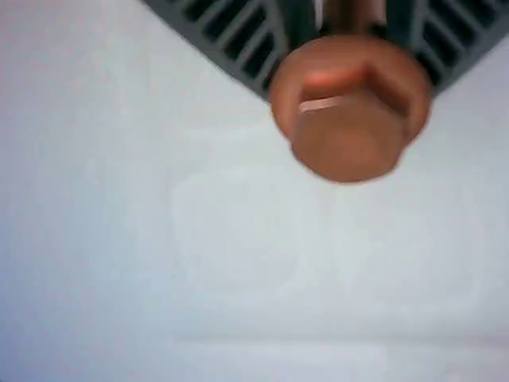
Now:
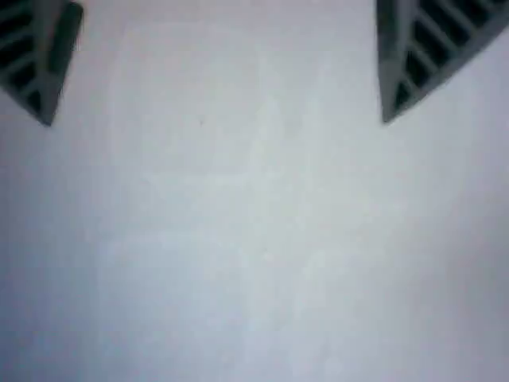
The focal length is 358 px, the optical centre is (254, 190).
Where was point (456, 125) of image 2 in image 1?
[257, 258]
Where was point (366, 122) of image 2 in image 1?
[177, 259]
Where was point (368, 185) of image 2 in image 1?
[183, 321]
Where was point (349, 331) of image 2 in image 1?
out of view
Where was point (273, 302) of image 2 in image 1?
out of view
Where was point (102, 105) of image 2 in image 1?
out of view
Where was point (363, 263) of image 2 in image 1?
out of view
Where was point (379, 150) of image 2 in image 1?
[191, 285]
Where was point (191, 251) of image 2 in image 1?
out of view
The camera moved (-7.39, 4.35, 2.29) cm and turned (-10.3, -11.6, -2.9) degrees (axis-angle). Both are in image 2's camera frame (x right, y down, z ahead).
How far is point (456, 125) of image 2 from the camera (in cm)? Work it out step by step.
In image 1: (257, 258)
Lens distortion: small
Without the rotation = (257, 258) rotated by (10.3, 11.6, 2.9) degrees = (328, 195)
Disparity in x = 328 - 456 = -128 px
Pixels from centre = 328 - 254 = 74 px
Depth = (focal length * move right - pixels from centre * move ahead) / disparity = (358 * (-7.39) - 74 * 2.29) / (-128) = (-2645.62 - 169.46) / (-128) = -2815.08 / (-128) = 22.0 cm
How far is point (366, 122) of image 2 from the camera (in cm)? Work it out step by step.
In image 1: (177, 259)
Lens distortion: small
Without the rotation = (177, 259) rotated by (10.3, 11.6, 2.9) degrees = (250, 191)
Disparity in x = 250 - 366 = -116 px
Pixels from centre = 250 - 254 = -4 px
Depth = (focal length * move right - pixels from centre * move ahead) / disparity = (358 * (-7.39) - (-4) * 2.29) / (-116) = (-2645.62 - (-9.16)) / (-116) = -2636.46 / (-116) = 22.7 cm
